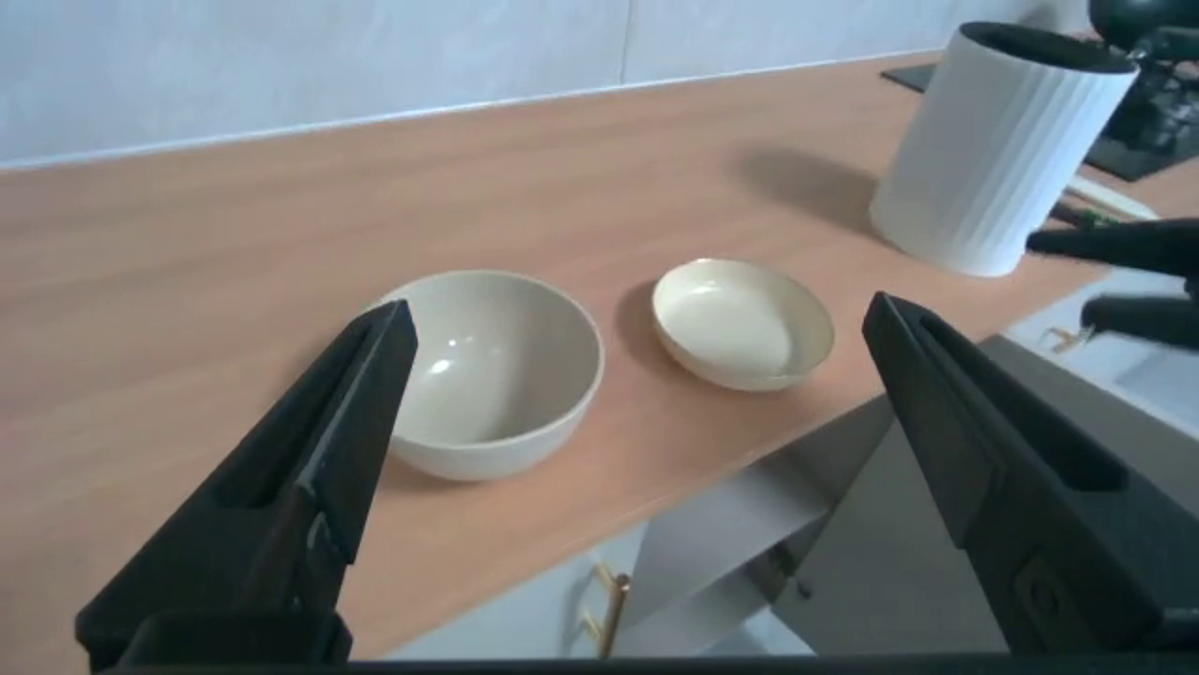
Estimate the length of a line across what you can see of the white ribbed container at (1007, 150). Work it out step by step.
Real span ~ 13.0 cm
Edges: (921, 107), (1068, 181)
Span in the image = sqrt((1068 - 921)**2 + (181 - 107)**2) = 165 px
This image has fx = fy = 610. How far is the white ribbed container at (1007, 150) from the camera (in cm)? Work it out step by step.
Depth = focal length * real span / span in the image = 610 * 13.0 / 165 = 48.1 cm
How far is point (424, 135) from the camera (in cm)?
67.1
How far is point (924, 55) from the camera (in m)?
1.107
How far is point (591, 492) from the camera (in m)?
0.329
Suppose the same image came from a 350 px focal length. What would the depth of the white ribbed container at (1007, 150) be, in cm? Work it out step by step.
Depth = focal length * real span / span in the image = 350 * 13.0 / 165 = 27.6 cm
